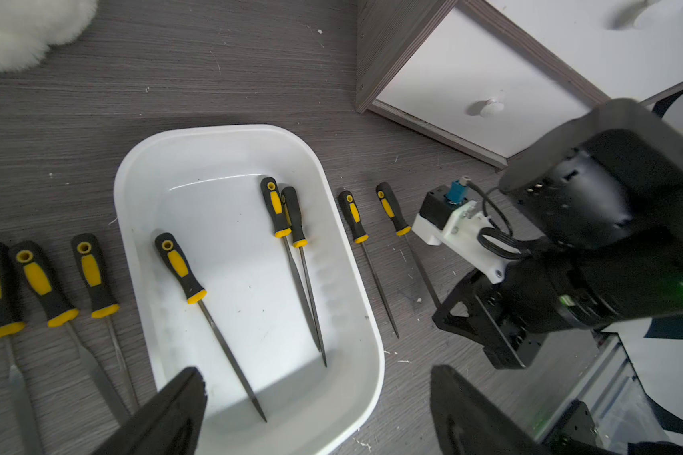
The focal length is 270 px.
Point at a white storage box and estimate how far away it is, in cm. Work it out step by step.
Location: (212, 130)
Opposite edges: (142, 326), (359, 275)
Apparent size = √((359 − 142)² + (326 − 275)²) = 223 px
True size ≈ 16.4 cm
Distance = focal length × true size / apparent size = 270 × 16.4 / 223 = 19.9 cm
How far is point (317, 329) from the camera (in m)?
0.273
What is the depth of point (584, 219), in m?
0.151
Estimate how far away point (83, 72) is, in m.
0.247
